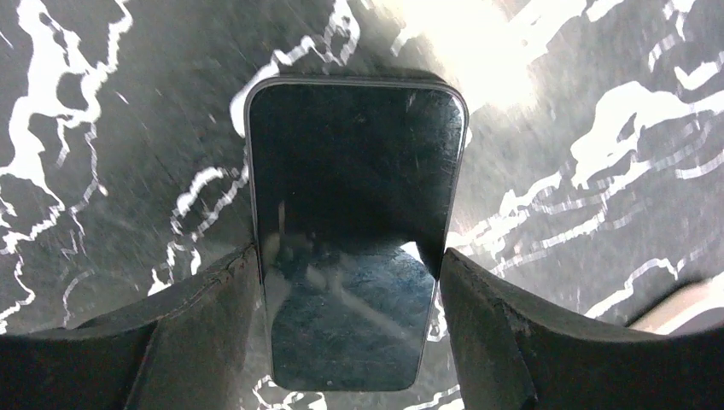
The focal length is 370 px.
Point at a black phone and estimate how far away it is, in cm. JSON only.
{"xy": [355, 141], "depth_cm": 11.9}
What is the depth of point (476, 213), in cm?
15.2
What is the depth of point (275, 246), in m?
0.137
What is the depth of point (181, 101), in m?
0.117
